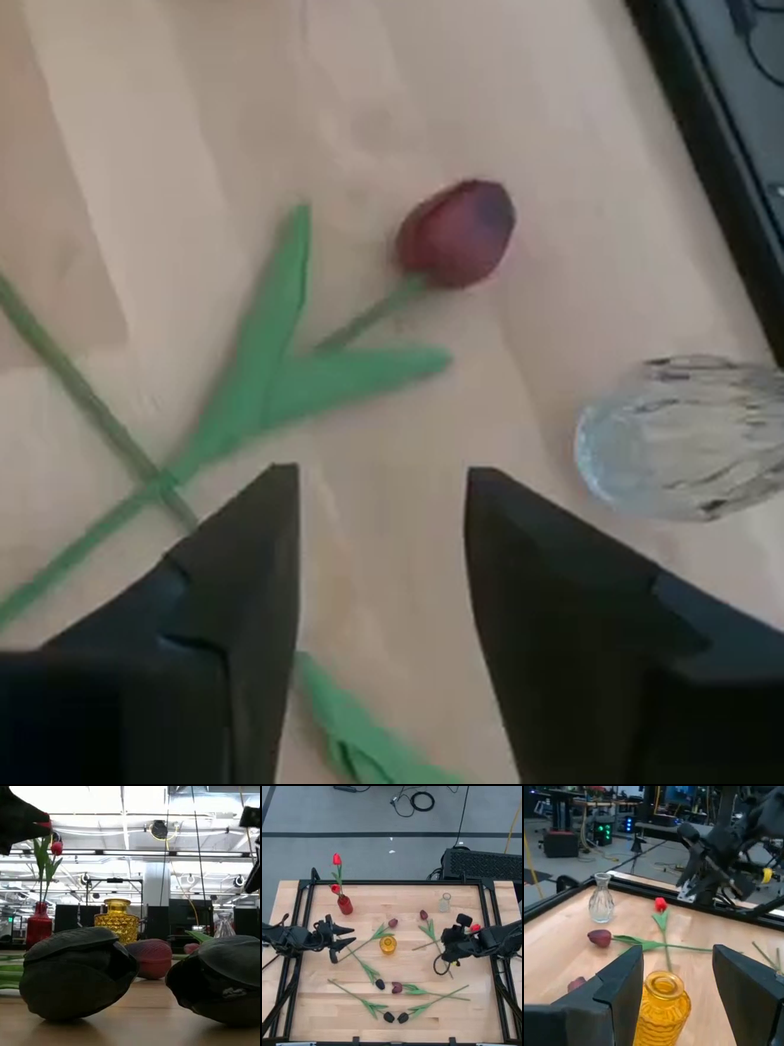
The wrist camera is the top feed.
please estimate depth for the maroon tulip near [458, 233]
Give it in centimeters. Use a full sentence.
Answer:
The range from the camera to the maroon tulip near [458, 233] is 26.1 cm.
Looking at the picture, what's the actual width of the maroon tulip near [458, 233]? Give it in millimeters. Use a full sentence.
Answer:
Width-wise, the maroon tulip near [458, 233] comes in at 46 mm.
